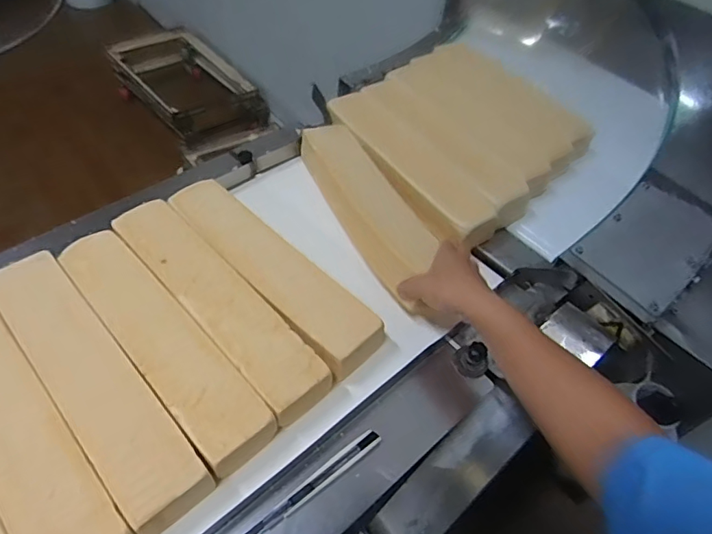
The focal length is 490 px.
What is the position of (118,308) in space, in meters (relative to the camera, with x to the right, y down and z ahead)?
(-0.270, 0.049, 0.563)

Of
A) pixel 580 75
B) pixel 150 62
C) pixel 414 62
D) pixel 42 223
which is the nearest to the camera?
pixel 414 62

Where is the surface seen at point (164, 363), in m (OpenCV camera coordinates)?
(-0.204, 0.104, 0.523)

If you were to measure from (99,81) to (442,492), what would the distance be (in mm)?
2608

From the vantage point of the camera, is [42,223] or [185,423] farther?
[42,223]

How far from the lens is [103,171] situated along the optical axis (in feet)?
6.671

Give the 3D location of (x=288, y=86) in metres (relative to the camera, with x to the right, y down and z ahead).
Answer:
(-0.295, -0.790, 2.196)

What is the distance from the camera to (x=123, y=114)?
225.9cm

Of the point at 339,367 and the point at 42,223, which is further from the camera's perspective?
the point at 42,223

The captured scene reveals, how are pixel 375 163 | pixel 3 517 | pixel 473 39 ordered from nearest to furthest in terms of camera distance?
pixel 3 517, pixel 375 163, pixel 473 39

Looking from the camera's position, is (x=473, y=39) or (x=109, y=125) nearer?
(x=473, y=39)

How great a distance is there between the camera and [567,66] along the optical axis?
1.096 metres

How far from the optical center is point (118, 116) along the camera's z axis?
226.0cm

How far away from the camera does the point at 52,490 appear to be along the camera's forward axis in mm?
438

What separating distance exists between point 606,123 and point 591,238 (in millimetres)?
459

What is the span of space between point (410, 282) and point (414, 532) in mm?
329

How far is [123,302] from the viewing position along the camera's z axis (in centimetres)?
56.9

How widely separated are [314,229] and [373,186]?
132 mm

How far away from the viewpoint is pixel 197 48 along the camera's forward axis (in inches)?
97.40

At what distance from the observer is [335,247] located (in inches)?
30.88

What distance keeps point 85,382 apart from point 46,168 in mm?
1959

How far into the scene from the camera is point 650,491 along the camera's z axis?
343 mm

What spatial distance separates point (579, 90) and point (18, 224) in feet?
6.404
